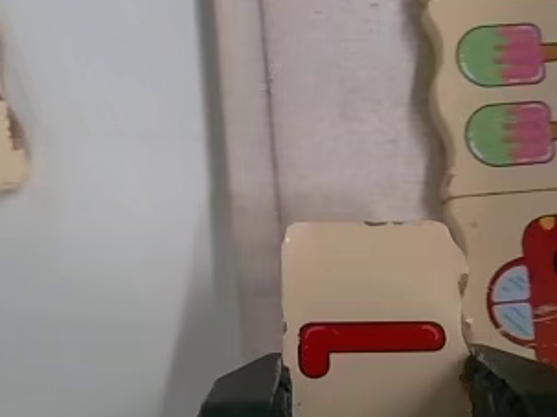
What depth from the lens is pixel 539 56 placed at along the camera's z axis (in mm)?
129

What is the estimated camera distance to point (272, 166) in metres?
0.127

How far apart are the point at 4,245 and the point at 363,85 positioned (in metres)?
0.068

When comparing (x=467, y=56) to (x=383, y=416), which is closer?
(x=383, y=416)

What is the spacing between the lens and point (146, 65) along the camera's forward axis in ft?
0.431

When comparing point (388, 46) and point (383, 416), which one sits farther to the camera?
point (388, 46)

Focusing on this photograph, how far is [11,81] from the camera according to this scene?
0.131 metres

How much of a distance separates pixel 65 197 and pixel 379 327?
61 mm

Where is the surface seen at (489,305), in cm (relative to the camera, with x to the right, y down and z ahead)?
(3.6, 1.7, 12.1)

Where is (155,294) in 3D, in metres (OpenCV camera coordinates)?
(-0.021, 0.015, 0.125)

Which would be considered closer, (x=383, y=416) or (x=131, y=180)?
(x=383, y=416)

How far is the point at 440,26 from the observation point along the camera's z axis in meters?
0.130

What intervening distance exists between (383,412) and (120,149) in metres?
0.066

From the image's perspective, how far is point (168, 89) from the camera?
131mm

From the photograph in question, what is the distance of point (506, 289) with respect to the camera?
4.79 inches

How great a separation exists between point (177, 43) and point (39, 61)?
0.079ft

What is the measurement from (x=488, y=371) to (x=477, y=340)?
0.032m

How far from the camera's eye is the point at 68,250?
0.126 meters

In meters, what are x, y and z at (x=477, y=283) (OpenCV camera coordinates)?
(0.034, 0.013, 0.122)

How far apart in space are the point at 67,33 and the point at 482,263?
0.083 m

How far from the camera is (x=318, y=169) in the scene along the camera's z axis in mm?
127
